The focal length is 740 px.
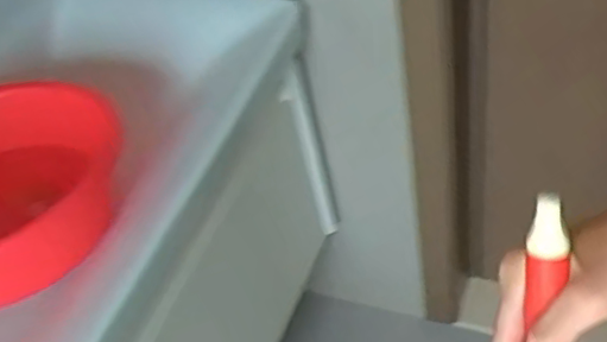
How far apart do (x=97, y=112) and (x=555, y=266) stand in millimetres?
769

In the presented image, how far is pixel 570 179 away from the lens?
61.73 inches

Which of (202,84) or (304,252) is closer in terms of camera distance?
(202,84)

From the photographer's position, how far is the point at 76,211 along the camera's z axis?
80.4cm

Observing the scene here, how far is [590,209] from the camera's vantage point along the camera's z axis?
1609 millimetres

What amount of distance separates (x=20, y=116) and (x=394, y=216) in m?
0.715

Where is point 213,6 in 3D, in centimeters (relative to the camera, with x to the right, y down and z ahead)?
(-12.6, -23.7, 109.4)

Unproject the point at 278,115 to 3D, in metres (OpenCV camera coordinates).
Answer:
(-0.034, -0.083, 1.127)

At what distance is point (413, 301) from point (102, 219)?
0.866 meters

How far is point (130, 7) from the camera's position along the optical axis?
112.5 cm

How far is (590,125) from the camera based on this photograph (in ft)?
4.909

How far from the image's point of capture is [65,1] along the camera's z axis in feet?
3.702

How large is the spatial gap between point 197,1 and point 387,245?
63.4 cm

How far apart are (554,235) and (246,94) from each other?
66.9 centimetres

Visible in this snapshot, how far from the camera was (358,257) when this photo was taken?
1.472 m

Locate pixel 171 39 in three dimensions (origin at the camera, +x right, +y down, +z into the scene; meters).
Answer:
(-0.189, -0.194, 1.131)

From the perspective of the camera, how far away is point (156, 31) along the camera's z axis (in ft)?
3.721

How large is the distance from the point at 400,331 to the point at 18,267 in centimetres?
92.9

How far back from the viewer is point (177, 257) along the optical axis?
881mm
